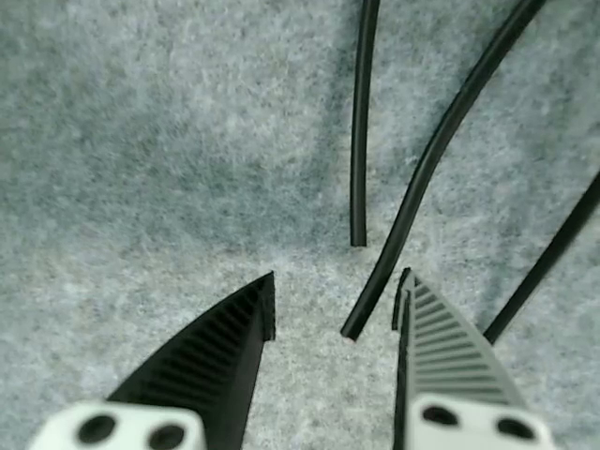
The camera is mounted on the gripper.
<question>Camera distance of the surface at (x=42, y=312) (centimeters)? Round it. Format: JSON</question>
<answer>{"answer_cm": 15}</answer>
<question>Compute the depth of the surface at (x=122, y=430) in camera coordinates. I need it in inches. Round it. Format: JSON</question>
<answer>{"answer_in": 3}</answer>
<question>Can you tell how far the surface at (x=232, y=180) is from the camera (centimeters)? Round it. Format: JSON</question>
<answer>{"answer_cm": 13}</answer>
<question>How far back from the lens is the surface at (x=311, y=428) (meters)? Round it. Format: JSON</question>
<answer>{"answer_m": 0.16}</answer>
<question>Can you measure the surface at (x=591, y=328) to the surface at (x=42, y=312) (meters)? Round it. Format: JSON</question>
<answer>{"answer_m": 0.19}</answer>
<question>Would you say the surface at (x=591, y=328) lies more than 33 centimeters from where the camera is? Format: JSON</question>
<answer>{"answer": false}</answer>
